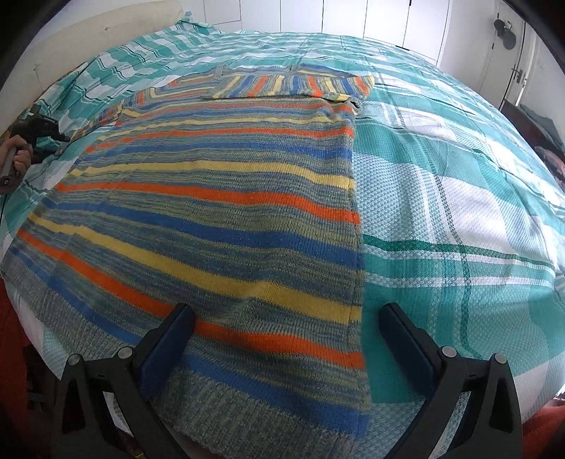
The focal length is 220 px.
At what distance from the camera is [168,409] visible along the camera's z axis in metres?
0.068

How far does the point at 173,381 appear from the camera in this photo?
7.7 centimetres

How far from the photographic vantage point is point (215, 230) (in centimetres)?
11.8

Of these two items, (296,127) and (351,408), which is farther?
(296,127)

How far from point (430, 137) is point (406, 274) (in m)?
0.176

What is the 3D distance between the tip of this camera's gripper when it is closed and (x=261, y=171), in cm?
8.6

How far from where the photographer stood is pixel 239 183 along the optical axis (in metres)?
0.134

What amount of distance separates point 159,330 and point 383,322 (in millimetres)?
101

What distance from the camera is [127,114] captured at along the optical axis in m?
0.239

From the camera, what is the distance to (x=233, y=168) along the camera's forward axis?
0.143m

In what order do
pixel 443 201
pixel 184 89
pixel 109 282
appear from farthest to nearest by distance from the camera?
pixel 184 89, pixel 443 201, pixel 109 282

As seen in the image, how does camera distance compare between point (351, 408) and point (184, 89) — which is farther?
point (184, 89)

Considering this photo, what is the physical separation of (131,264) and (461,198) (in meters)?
0.239

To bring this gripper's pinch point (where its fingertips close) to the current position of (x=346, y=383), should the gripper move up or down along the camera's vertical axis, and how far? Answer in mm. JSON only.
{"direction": "down", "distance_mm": 24}

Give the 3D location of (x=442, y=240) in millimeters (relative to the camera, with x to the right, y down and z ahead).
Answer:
(101, -1, 113)

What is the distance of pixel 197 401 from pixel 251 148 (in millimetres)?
168

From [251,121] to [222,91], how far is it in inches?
4.85

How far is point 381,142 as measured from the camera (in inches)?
6.39

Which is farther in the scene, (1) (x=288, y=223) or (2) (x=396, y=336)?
(1) (x=288, y=223)

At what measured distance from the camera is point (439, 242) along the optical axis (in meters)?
0.113

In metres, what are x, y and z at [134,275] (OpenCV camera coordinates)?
(-0.088, 0.019, 0.103)

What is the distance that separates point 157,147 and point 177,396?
0.658 ft

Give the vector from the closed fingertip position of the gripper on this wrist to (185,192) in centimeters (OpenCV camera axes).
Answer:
(-6.8, -7.0, 0.4)

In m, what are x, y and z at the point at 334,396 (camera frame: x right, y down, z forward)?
(0.020, 0.064, 0.073)

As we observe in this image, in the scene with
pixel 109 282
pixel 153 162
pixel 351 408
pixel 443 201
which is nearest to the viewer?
pixel 351 408

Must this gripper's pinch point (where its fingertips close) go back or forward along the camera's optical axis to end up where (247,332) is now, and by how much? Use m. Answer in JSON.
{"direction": "back", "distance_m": 0.040}

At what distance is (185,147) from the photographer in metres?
0.163
